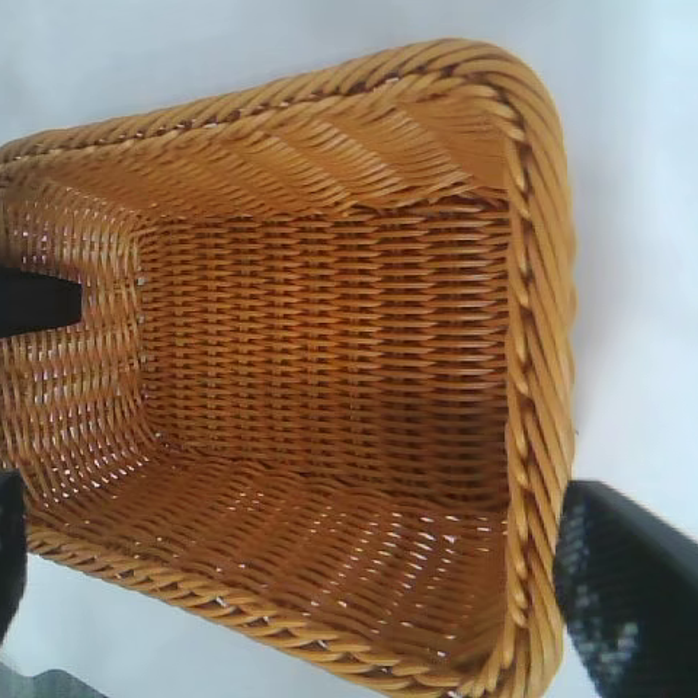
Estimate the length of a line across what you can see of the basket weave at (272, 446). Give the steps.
True span ~ 18.9 cm
Edges: (272, 83), (272, 644)
Span in the image = 644 - 83 = 561 px
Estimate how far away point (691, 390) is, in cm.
25.9
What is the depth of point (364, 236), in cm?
32.2
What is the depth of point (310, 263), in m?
0.336
